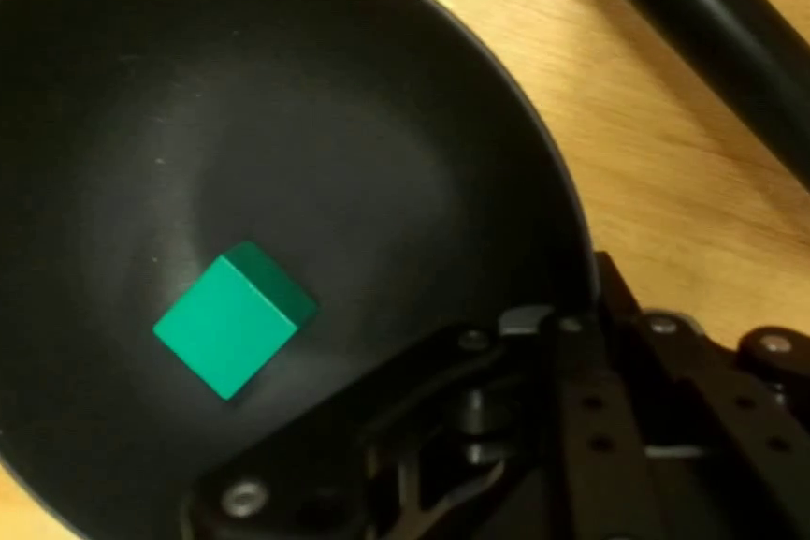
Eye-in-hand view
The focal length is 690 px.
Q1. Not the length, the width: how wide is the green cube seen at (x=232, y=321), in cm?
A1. That'd be about 3.7 centimeters.

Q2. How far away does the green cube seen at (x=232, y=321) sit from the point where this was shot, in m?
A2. 0.195 meters or so.

